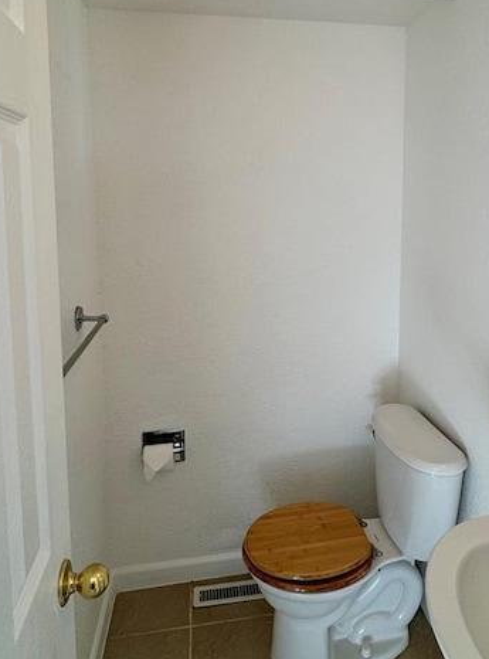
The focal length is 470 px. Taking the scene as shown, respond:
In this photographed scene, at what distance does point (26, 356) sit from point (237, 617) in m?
1.72

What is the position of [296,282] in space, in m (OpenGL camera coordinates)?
(0.22, 0.21, -1.91)

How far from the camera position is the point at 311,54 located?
1.66 metres

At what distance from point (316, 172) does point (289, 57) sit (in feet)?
1.50

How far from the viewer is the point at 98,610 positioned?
187cm

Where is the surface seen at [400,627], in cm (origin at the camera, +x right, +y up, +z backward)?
(56, -102, -182)

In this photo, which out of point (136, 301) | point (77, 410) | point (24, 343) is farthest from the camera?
point (136, 301)

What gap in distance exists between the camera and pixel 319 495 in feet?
7.10

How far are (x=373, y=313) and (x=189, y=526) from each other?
1177 millimetres

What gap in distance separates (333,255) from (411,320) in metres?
0.41

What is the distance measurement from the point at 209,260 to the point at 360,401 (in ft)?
2.96

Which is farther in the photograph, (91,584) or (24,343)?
(91,584)

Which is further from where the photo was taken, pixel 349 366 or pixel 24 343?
pixel 349 366

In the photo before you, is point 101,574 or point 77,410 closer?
point 101,574

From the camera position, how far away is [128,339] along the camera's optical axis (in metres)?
1.90

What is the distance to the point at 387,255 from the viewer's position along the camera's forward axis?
192 cm

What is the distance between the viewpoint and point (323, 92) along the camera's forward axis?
5.60 feet

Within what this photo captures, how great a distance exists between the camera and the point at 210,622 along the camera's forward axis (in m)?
2.00

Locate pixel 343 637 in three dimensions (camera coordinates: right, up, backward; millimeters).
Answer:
(350, -1013, -1773)

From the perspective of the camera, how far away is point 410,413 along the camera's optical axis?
1816 millimetres

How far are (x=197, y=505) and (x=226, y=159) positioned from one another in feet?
4.68

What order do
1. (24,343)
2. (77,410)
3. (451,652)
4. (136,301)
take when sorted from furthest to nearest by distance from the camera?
(136,301)
(77,410)
(451,652)
(24,343)

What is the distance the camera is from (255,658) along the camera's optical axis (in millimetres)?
1842
